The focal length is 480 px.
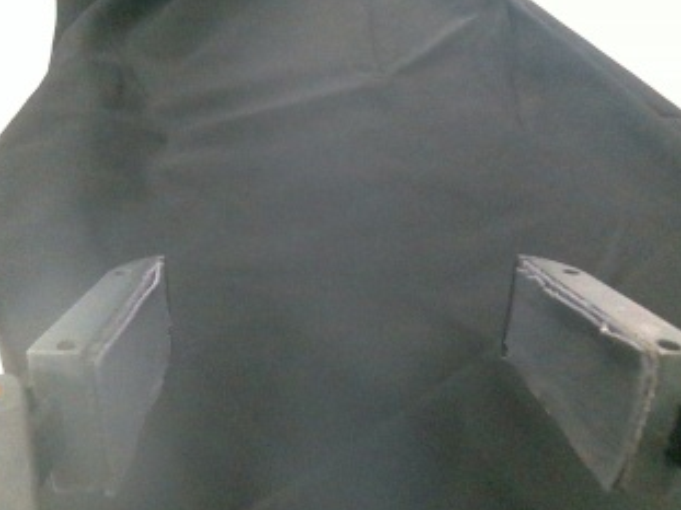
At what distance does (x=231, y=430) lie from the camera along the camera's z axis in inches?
4.71

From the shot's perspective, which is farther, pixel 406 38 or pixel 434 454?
pixel 406 38

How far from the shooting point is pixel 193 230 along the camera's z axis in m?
0.149

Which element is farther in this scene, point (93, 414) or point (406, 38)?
point (406, 38)

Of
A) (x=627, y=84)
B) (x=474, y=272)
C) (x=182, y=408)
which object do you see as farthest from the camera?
(x=627, y=84)

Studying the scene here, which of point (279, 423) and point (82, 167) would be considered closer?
point (279, 423)

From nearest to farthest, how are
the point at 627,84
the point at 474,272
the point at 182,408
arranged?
the point at 182,408 → the point at 474,272 → the point at 627,84

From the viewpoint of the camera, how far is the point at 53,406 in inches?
2.43

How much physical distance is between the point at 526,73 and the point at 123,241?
6.14 inches

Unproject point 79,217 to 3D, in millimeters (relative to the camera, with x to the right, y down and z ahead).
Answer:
(-88, -13, 154)

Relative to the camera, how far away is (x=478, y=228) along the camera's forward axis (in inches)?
5.82

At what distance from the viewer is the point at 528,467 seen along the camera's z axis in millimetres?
114

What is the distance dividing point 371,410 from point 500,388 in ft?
0.104

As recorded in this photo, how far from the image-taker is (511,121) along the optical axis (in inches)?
6.67

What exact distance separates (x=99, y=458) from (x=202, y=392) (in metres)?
0.058

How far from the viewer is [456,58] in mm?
186

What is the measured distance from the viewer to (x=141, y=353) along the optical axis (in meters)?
0.080

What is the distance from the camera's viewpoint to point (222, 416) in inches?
4.77

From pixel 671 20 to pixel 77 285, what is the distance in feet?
0.767

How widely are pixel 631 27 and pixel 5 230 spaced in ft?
0.792

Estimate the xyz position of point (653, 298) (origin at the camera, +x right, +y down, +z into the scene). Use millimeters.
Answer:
(77, 11, 124)

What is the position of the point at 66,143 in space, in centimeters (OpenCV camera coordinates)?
(-10.1, -4.1, 16.6)

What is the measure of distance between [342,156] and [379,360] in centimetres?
7.0
